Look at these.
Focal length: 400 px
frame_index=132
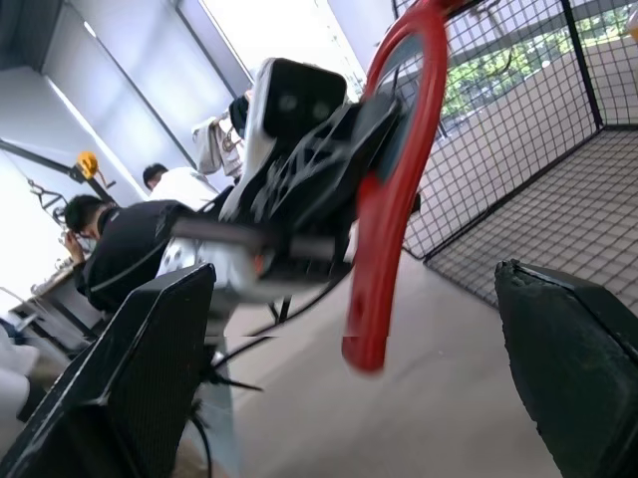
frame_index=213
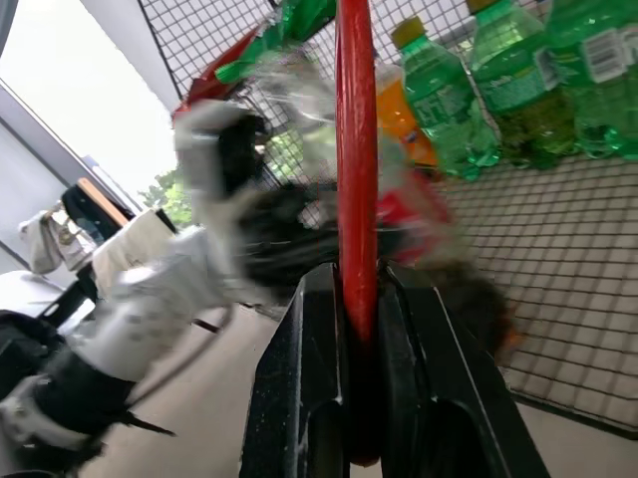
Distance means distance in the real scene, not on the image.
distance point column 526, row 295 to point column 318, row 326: 9 inches
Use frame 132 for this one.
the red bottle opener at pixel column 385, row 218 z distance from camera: 4 inches
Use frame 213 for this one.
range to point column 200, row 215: 9 inches
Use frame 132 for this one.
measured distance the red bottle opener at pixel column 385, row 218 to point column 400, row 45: 2 inches
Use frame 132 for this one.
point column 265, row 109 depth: 8 inches
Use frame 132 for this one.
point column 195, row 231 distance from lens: 6 inches
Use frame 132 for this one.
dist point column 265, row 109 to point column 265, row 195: 2 inches
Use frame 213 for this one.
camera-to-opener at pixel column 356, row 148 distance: 3 inches
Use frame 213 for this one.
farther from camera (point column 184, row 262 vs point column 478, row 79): Point column 478, row 79
